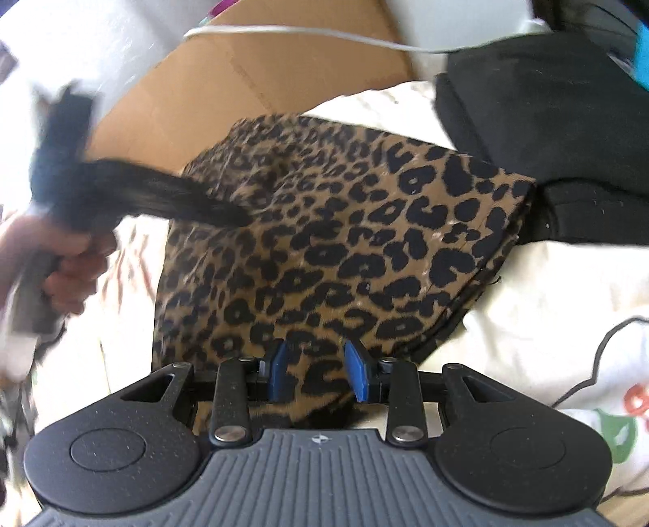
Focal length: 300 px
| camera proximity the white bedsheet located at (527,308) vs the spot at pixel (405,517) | the spot at pixel (405,517) |
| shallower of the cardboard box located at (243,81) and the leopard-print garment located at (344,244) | the leopard-print garment |
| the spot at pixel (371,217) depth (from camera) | 22.2 cm |
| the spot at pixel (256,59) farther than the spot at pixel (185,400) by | 27.1 cm |
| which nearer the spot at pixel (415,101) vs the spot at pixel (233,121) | the spot at pixel (415,101) |
